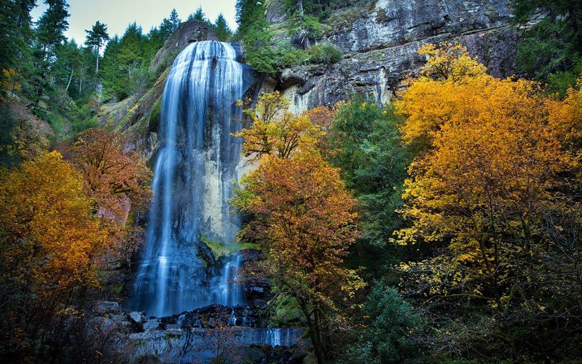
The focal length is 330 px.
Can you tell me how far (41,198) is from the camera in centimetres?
1264

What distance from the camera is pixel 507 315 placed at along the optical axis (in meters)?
7.60

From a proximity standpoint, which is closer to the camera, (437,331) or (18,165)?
(437,331)

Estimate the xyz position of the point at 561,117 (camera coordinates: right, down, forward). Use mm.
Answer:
(11298, -2700, 13766)

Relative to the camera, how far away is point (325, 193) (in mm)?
13797

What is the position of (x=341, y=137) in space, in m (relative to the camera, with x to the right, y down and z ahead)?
(3.15, -2.74, 20.38)

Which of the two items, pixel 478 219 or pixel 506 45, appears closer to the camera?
pixel 478 219

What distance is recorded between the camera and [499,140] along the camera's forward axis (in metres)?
12.2

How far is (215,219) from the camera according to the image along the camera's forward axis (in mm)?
27156

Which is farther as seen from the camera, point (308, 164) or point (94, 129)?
point (94, 129)

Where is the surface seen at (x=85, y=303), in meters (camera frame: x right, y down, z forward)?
(-8.44, 5.00, 13.55)

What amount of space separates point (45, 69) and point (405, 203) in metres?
34.0

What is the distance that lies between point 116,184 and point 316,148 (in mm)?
11758

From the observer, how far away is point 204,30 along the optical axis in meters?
43.4

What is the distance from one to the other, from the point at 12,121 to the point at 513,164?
77.4 ft

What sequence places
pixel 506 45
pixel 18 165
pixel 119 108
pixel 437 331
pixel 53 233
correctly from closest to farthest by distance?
pixel 437 331 → pixel 53 233 → pixel 18 165 → pixel 506 45 → pixel 119 108

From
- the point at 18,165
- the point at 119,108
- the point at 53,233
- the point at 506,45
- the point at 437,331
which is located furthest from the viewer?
the point at 119,108

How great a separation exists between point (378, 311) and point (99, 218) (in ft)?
44.9

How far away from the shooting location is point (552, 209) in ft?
26.7

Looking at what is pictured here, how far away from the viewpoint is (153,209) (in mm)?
26797

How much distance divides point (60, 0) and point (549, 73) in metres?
47.3

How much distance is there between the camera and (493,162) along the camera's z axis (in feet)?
33.3

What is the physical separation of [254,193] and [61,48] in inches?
1491
